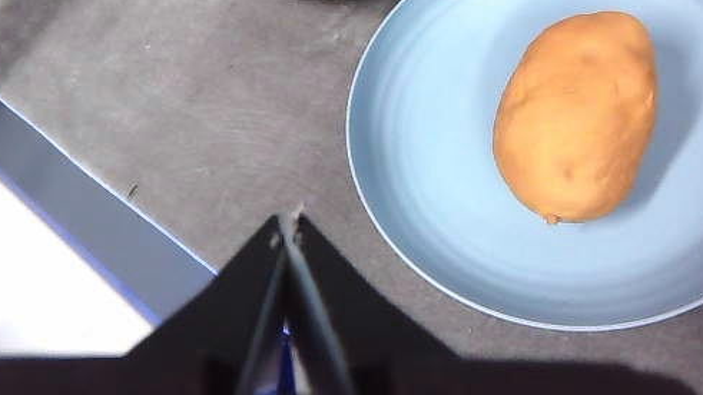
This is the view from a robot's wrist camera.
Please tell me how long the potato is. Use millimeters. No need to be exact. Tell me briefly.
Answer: Judging from the image, the potato is about 92 mm long.
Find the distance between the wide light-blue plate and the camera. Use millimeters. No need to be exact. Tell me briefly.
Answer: The wide light-blue plate appears at a camera distance of 277 mm.
